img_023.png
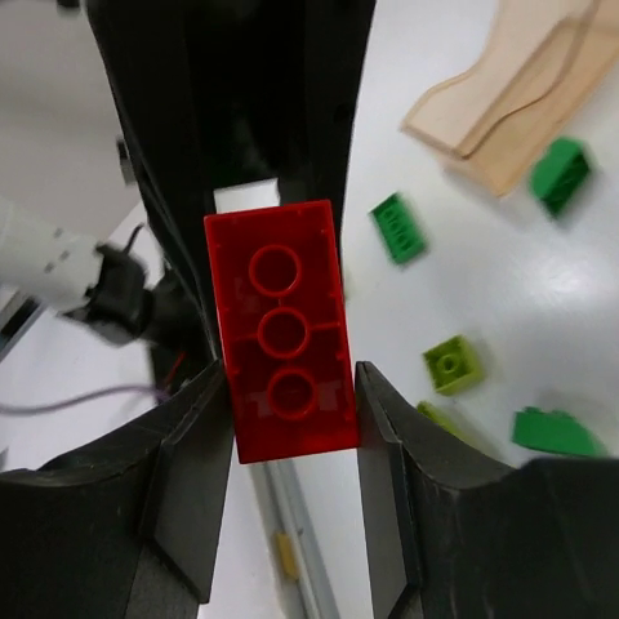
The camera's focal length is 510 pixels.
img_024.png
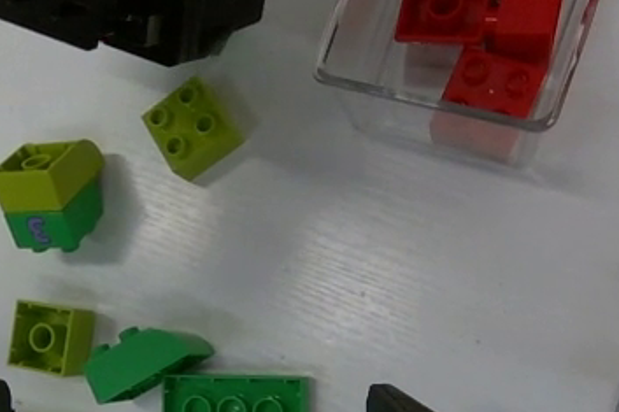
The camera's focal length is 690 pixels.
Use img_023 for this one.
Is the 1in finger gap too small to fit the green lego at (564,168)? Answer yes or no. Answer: yes
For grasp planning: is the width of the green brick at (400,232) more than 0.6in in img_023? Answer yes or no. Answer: yes
